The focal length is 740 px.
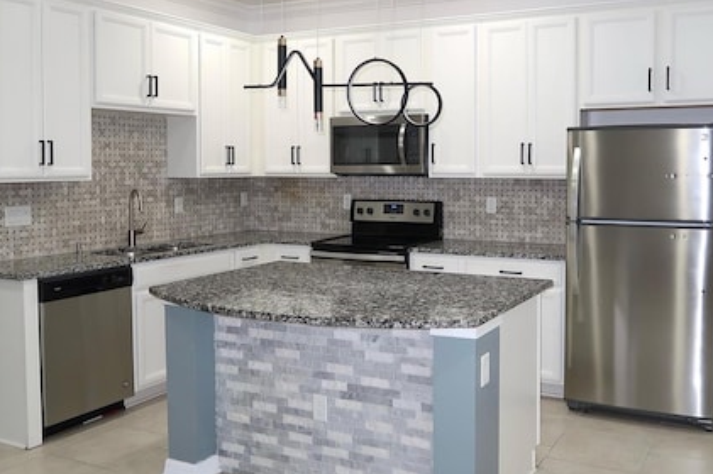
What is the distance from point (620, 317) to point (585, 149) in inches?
37.7

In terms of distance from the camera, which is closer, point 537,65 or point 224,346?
point 224,346

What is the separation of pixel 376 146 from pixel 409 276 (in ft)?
6.21

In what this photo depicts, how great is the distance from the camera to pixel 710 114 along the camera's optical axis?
442 cm

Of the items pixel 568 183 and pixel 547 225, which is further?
pixel 547 225

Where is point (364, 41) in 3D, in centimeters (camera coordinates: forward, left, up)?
(520, -6, 139)

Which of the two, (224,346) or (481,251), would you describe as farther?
(481,251)

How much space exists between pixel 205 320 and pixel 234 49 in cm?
267

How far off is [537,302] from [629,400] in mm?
1188

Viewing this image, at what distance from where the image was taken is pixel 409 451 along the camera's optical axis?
3.02 metres

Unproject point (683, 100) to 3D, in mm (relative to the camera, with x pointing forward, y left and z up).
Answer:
(4135, -1897, 790)

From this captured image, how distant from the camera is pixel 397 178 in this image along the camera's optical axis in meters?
5.54

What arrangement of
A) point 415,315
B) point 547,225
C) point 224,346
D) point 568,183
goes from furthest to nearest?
point 547,225
point 568,183
point 224,346
point 415,315

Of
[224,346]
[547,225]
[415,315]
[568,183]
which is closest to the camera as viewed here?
[415,315]

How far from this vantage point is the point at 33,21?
4.07 metres

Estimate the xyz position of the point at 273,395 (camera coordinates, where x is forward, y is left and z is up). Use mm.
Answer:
(3328, 358, -690)

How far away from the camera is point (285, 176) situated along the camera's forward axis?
5.81 m

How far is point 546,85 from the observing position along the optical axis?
14.9 feet

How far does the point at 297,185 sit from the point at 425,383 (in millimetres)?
3336

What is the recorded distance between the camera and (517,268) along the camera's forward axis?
451 cm

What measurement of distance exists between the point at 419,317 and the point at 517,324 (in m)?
0.71

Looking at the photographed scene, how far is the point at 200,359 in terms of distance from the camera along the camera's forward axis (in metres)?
3.41

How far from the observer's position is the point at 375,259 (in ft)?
16.1
